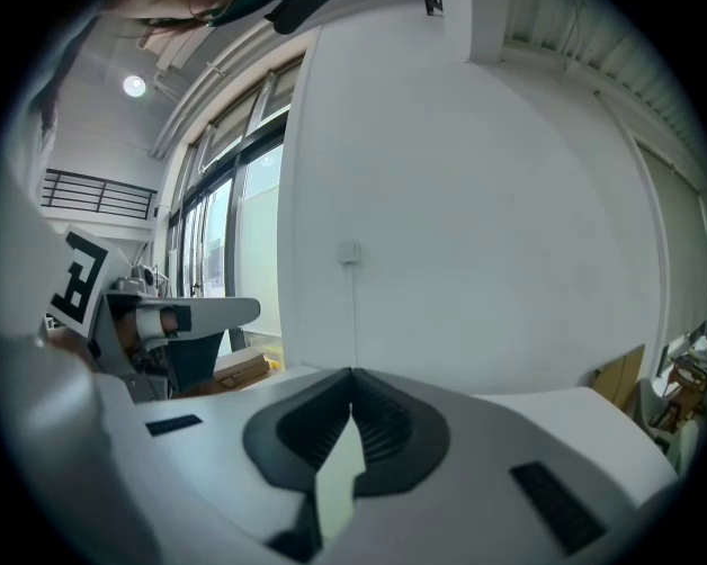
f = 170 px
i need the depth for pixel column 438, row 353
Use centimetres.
53.6 centimetres
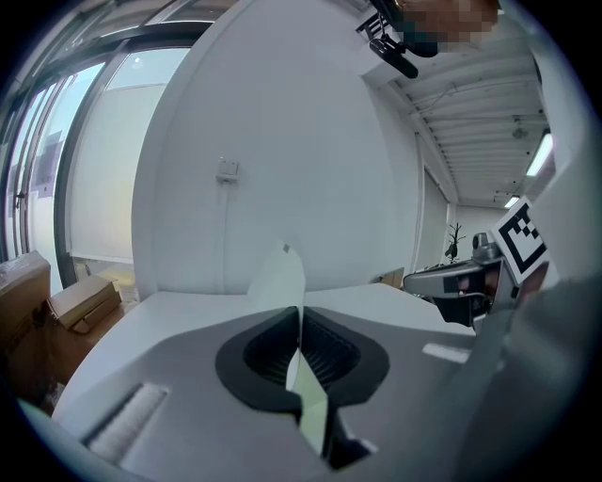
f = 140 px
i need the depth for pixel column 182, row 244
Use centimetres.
45.5 centimetres
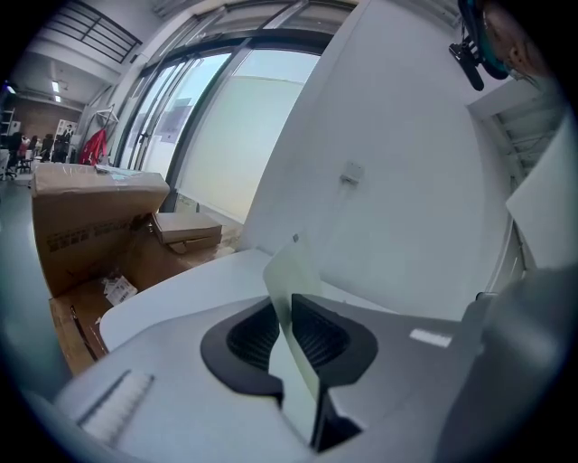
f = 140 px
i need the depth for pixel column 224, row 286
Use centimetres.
32.2 centimetres
